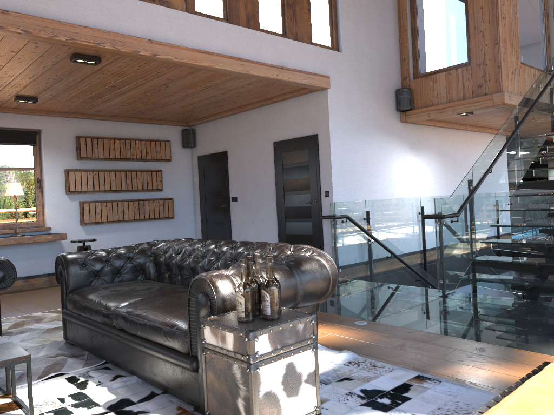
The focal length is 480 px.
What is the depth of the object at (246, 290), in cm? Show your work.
Endpoints: (243, 258), (246, 322)
Real size ≈ 29.4 cm
Size in the image = sqrt((246 - 243)^2 + (322 - 258)^2) = 64 px
Depth = focal length * real size / size in the image = 480 * 29.4 / 64 = 220.5 cm
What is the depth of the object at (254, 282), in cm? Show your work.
Endpoints: (247, 256), (259, 315)
Real size ≈ 29.0 cm
Size in the image = sqrt((259 - 247)^2 + (315 - 256)^2) = 60 px
Depth = focal length * real size / size in the image = 480 * 29.0 / 60 = 232.0 cm
